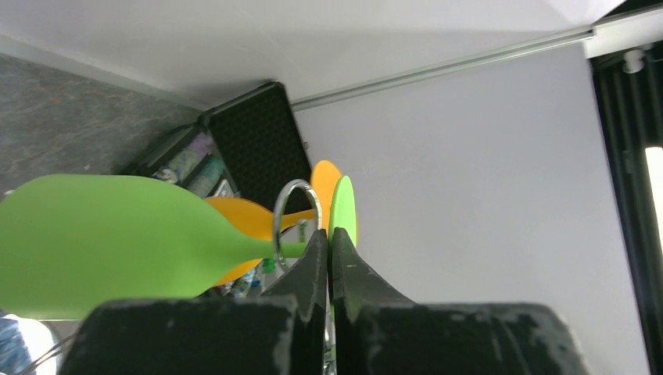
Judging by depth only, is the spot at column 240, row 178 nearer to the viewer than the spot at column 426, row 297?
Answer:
yes
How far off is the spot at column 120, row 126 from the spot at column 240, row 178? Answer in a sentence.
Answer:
Between the spot at column 240, row 178 and the spot at column 120, row 126, the distance is 26.1 cm.
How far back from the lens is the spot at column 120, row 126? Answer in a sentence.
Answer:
The range from the camera to the spot at column 120, row 126 is 50.3 cm.
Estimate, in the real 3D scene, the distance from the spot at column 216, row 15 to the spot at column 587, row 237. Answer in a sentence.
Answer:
Between the spot at column 216, row 15 and the spot at column 587, row 237, the distance is 99.5 cm.
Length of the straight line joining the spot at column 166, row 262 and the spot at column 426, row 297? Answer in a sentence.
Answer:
The real-world distance between the spot at column 166, row 262 and the spot at column 426, row 297 is approximately 91.7 cm.
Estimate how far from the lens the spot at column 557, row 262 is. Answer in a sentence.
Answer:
The spot at column 557, row 262 sits 89.7 cm from the camera.
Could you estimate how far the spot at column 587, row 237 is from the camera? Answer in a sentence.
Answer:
Relative to the camera, the spot at column 587, row 237 sits at a depth of 88.1 cm.
